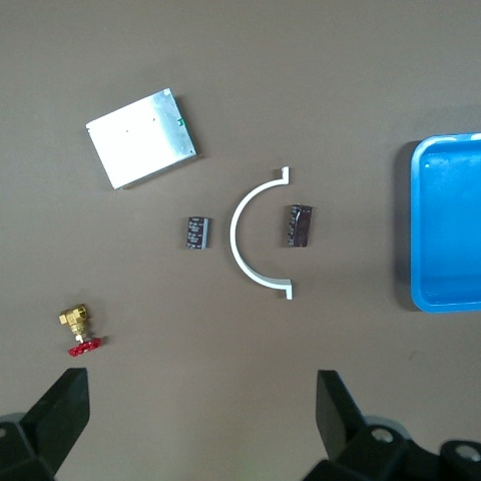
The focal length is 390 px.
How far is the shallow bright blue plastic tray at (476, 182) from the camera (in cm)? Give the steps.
True size ~ 26.1 cm
Edge pixels: (477, 133), (477, 309)
Size in pixels = 309 - 133 = 176 px
Distance = focal length * true size / size in pixels = 390 * 26.1 / 176 = 57.8 cm
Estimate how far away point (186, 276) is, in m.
0.62
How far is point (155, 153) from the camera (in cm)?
55.2
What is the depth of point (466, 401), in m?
0.64
